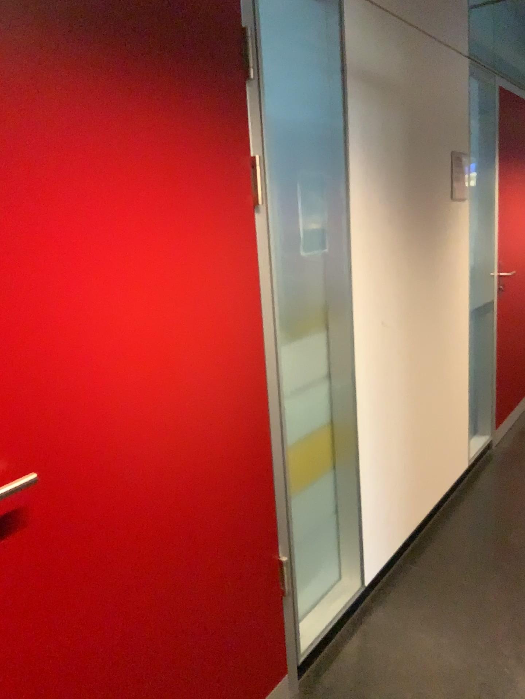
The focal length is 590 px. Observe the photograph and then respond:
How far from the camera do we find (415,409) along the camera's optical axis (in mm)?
2559

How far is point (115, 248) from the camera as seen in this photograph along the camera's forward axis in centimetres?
118

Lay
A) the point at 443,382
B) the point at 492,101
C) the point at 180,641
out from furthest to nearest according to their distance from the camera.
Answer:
the point at 492,101 > the point at 443,382 > the point at 180,641

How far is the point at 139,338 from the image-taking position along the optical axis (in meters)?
1.25

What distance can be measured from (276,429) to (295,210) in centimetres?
76

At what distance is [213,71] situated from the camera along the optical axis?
1.37m

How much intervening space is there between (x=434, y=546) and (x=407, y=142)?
1.73 metres

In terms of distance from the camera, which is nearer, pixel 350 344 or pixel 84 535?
pixel 84 535

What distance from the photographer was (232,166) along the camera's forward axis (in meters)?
1.46

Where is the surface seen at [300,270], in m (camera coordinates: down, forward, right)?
(-0.24, 1.99, 0.13)

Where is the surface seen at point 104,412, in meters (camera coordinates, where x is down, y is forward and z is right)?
(0.14, 1.18, -0.32)

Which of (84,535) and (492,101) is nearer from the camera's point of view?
(84,535)

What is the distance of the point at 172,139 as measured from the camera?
1278 mm

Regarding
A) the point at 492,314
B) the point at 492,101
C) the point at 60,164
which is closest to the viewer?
the point at 60,164

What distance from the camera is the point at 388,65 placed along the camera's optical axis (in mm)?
2145

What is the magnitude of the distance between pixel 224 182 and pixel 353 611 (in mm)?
1655

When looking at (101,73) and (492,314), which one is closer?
(101,73)

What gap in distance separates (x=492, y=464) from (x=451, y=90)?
2.07 meters

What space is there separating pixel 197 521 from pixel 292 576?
66cm

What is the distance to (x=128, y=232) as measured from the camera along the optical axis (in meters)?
1.20

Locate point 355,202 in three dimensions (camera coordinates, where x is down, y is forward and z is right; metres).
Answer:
(-0.47, 1.99, 0.32)

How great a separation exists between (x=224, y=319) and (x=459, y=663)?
1.40 meters

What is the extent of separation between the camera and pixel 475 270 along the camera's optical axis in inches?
133
